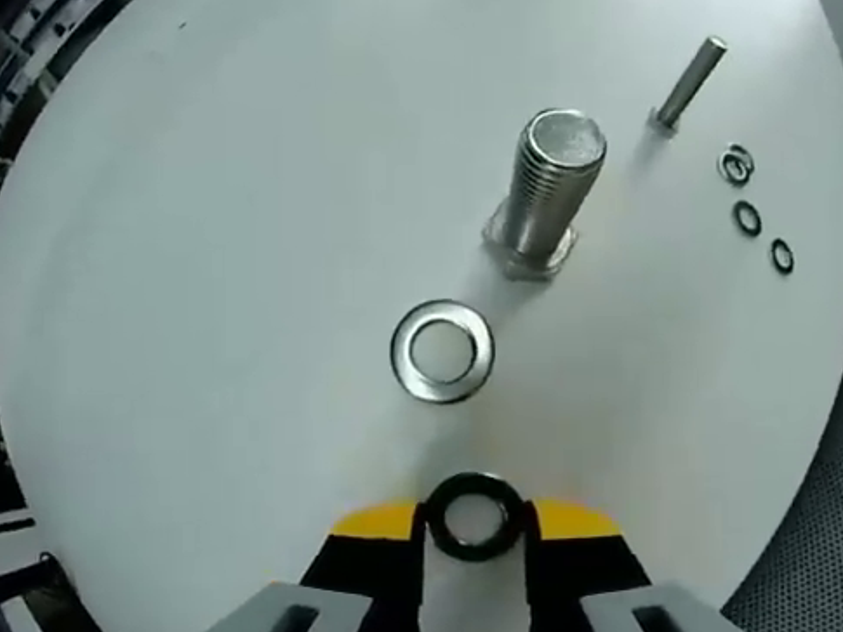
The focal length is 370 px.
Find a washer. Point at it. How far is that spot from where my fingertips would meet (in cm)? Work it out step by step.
Where the fingertips would meet: at (461, 483), depth ≈ 12.4 cm
Washer: at (447, 311), depth ≈ 13.2 cm
Ahead = object depth - fingertip depth = 13.2 - 12.4 = 0.8 cm
Right of the fingertips ≈ -0.5 cm
Down from the fingertips ≈ -6.1 cm
Straight-line distance = √(ahead² + right² + down²) = √(0.8² + (-0.5)² + (-6.1)²) = 6.2 cm
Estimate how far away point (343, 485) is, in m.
0.127
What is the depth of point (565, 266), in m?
0.133
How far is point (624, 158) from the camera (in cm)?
13.8
